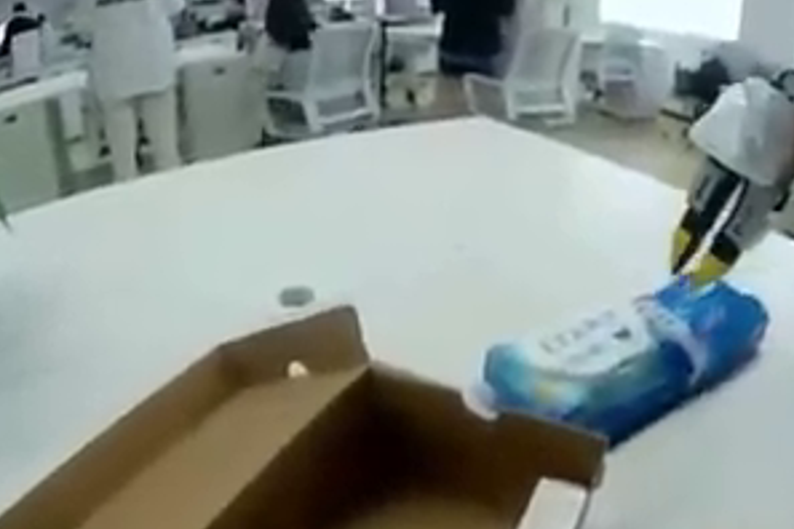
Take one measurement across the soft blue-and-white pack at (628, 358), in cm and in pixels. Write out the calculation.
Physical size ≈ 9.3 cm
Edges: (610, 309), (651, 419)
Apparent size = √((651 - 610)² + (419 - 309)²) = 117 px
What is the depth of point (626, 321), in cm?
43.5
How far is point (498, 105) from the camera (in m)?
3.039
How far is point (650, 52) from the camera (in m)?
4.287
